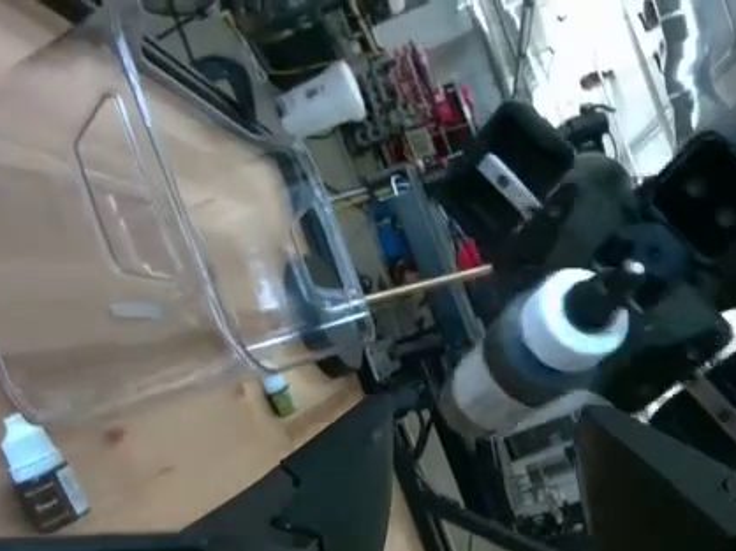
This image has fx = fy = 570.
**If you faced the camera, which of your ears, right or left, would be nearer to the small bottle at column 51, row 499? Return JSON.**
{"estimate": "right"}

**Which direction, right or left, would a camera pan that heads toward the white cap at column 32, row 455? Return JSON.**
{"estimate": "left"}

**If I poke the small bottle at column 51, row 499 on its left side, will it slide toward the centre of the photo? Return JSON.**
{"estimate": "yes"}

